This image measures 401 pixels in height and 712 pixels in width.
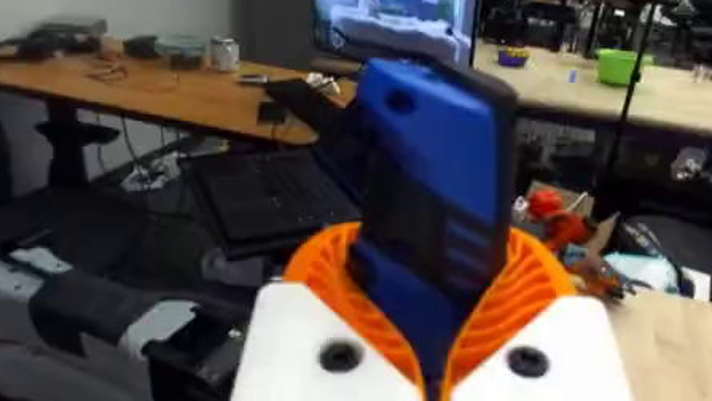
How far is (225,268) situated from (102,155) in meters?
0.873

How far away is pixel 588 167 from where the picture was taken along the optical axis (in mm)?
2589

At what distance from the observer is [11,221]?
155.6 centimetres

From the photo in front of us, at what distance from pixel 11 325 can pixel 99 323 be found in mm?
83

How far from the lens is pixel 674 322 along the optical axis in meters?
0.768

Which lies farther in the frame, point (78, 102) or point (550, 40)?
point (550, 40)

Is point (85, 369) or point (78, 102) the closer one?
point (85, 369)

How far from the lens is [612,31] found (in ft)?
8.013

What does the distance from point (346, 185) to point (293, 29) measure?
203.5 cm

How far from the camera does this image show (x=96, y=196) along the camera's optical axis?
5.593 feet

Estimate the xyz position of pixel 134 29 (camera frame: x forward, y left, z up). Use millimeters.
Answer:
(2429, 878, 687)

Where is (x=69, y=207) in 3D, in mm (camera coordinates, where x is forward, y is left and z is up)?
(1638, 757, -18)

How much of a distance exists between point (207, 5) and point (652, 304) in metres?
2.530

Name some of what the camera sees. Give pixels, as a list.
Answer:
- screwdriver [426, 220]

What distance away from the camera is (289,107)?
1.601 meters

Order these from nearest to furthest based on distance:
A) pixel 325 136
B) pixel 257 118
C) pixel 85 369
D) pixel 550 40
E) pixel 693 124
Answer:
1. pixel 85 369
2. pixel 325 136
3. pixel 257 118
4. pixel 693 124
5. pixel 550 40

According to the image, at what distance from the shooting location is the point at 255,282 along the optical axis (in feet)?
6.321

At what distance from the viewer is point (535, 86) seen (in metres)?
2.080
